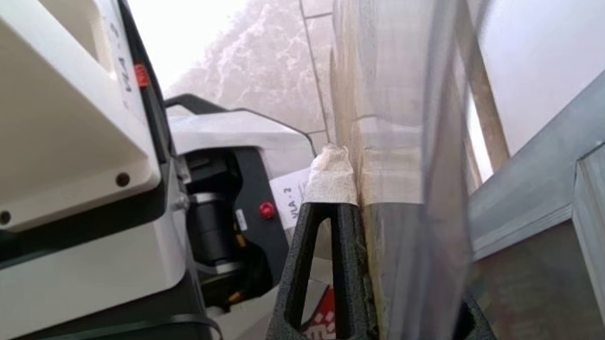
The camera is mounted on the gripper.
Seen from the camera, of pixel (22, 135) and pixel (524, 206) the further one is pixel (524, 206).
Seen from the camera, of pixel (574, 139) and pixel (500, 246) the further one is pixel (500, 246).
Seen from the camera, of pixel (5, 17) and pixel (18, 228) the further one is pixel (18, 228).
